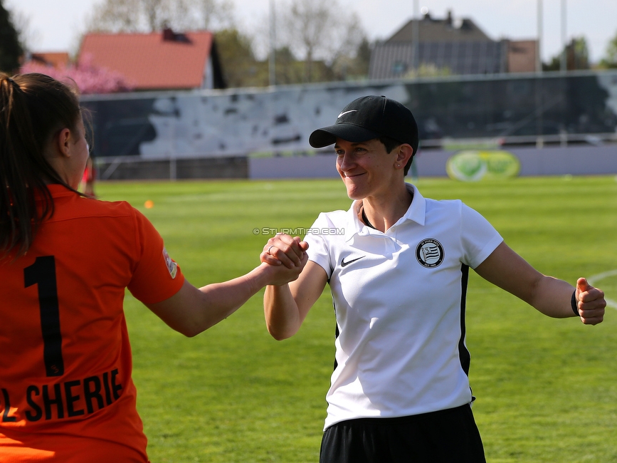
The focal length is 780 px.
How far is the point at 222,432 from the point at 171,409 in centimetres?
61

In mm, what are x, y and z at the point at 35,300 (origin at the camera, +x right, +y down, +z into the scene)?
(-728, 183, 2082)

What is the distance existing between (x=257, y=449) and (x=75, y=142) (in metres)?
3.05

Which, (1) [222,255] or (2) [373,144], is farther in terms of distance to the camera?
(1) [222,255]

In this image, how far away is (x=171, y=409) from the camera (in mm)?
5556

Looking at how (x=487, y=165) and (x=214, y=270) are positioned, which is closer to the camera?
(x=214, y=270)

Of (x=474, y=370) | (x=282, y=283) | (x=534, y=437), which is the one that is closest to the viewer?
(x=282, y=283)

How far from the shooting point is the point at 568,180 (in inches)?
1171

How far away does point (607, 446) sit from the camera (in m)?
4.73

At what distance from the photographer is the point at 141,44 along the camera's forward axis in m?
68.6

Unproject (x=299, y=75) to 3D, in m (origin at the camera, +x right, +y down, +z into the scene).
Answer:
(-0.73, -13.42, 67.43)

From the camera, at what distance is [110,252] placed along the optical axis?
2.13 m

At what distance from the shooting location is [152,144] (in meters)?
37.9

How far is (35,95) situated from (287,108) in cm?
3573

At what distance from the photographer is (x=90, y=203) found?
217 cm

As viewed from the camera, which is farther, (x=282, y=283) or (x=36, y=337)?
(x=282, y=283)

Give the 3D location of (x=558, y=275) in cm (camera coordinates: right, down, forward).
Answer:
(326, 57, 1030)

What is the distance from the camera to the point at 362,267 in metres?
2.81

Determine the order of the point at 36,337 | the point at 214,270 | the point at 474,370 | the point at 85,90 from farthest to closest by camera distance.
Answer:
the point at 85,90
the point at 214,270
the point at 474,370
the point at 36,337

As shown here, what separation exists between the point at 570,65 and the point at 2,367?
79.5m

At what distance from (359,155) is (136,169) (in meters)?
36.3

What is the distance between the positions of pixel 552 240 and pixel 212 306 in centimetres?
1229

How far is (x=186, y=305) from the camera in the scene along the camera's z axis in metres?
2.36
